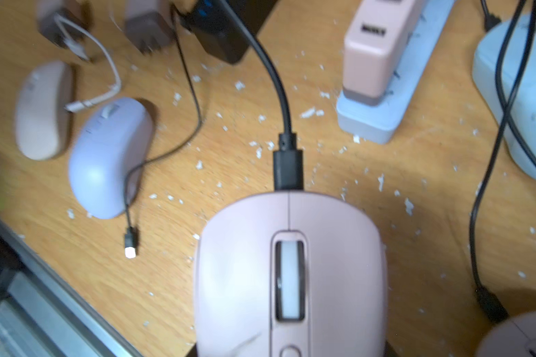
1. Would you mind estimating how wide the flat pink mouse located at (44, 110) is, in inches? Round it.
2
2. The lilac mouse located at (109, 156) or the flat pink mouse located at (44, 110), farther from camera?
flat pink mouse
3. How far off is the plugged-in pink mouse located at (288, 302) from the flat pink mouse located at (44, 110), in inches? Round it.
13
4. How long is the flat pink mouse located at (44, 110) at its longest point, in inches? Round it.
4
